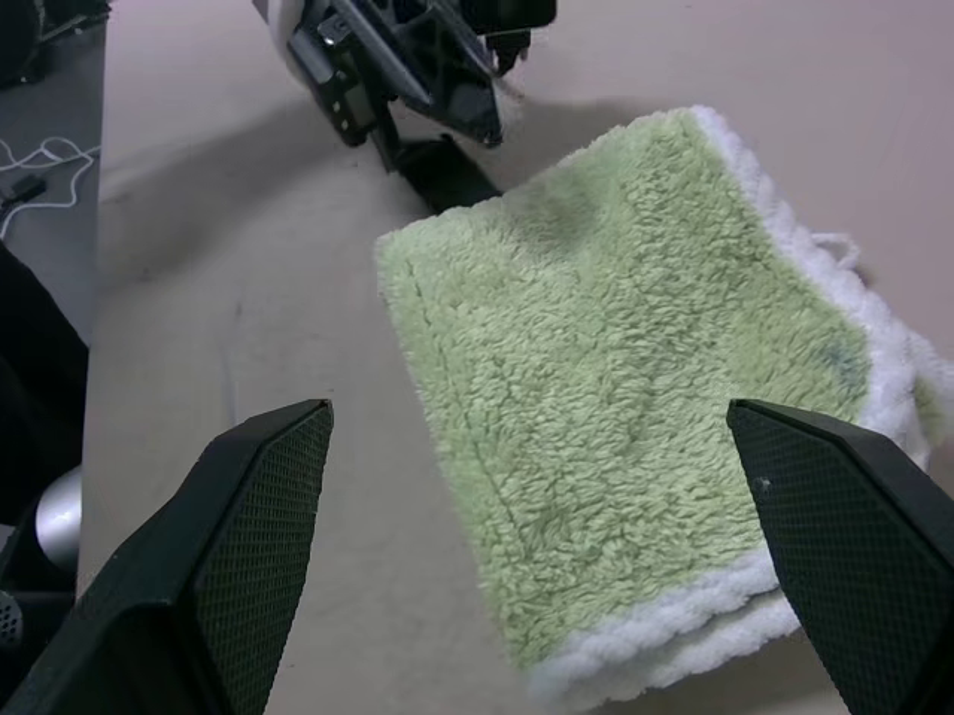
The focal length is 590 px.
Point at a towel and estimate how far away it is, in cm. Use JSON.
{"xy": [585, 316], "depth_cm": 17.3}
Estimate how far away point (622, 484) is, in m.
0.14
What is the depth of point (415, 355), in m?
0.19
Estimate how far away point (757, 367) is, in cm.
15.2
